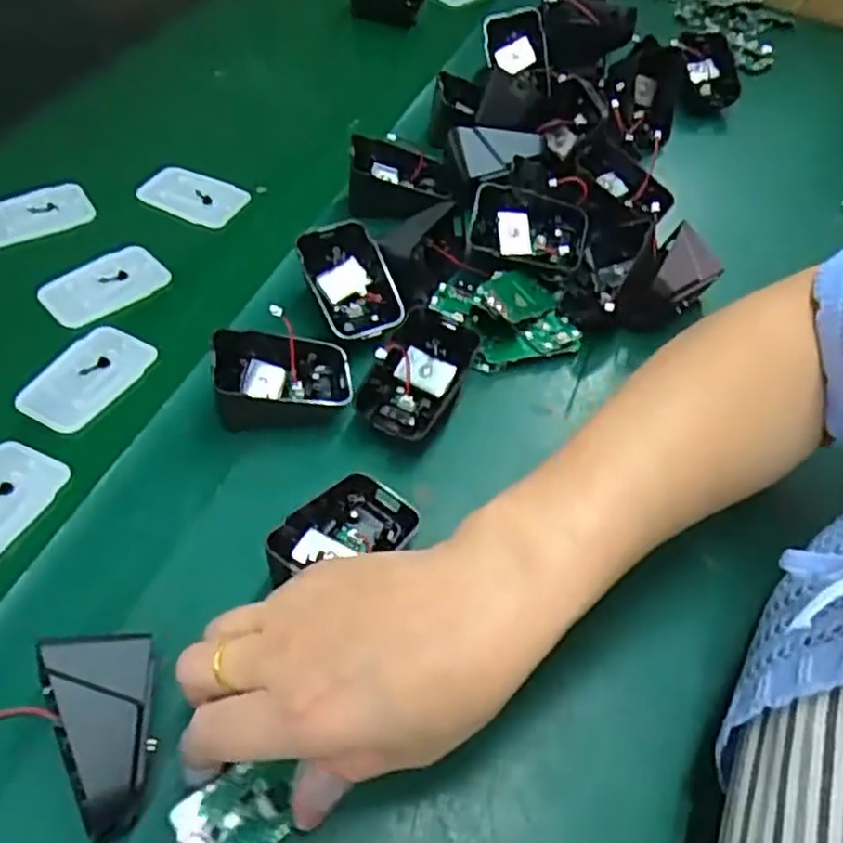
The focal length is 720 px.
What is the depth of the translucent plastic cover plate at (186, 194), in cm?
48.8
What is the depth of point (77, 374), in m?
0.385
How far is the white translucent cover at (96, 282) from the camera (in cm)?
43.1
